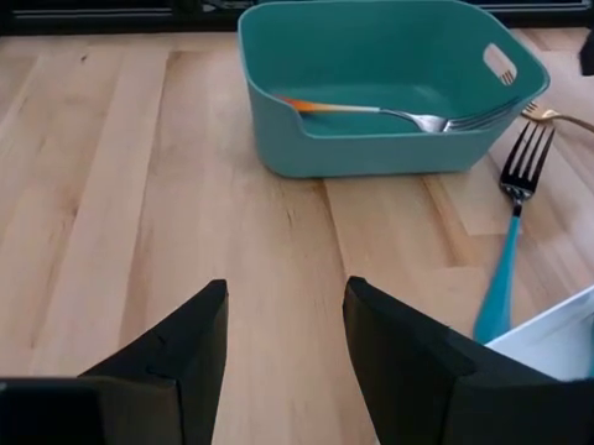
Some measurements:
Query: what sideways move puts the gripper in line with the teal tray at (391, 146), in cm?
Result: right: 8.5
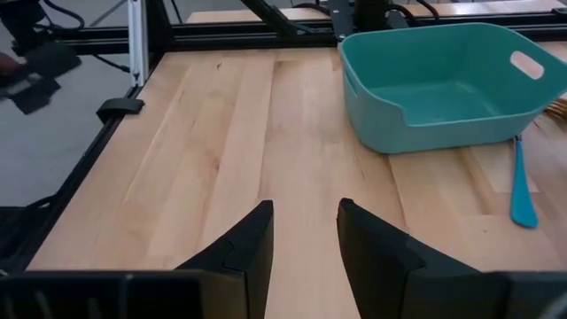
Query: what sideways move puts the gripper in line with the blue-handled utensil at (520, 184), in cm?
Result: right: 22.1
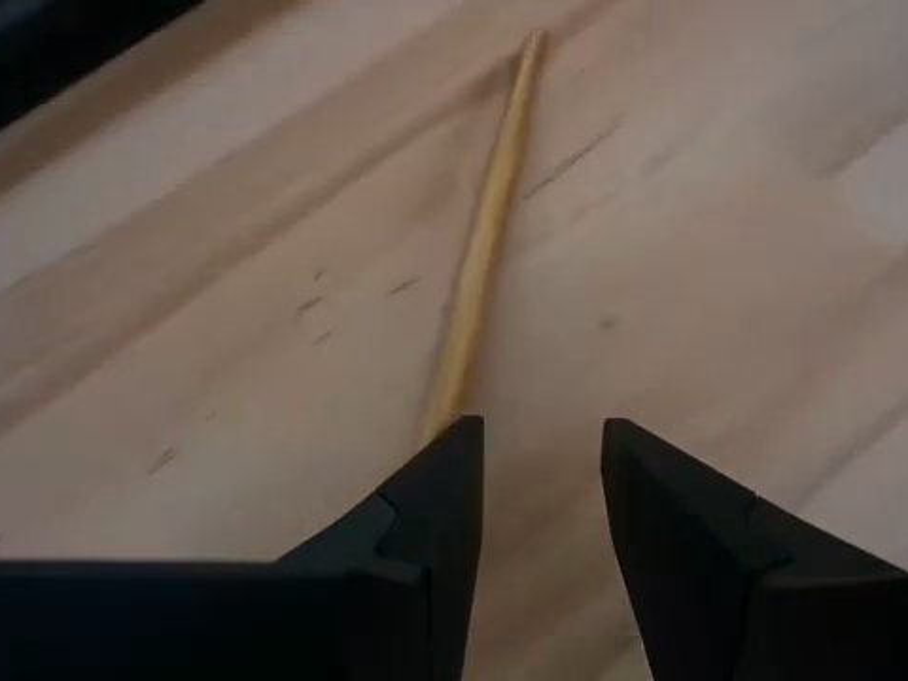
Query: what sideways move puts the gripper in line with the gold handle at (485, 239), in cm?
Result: left: 1.3
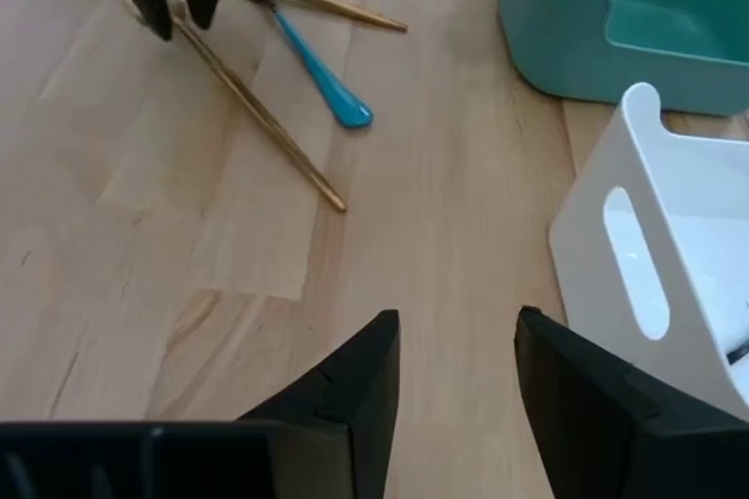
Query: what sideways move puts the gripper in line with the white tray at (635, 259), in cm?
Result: right: 10.0
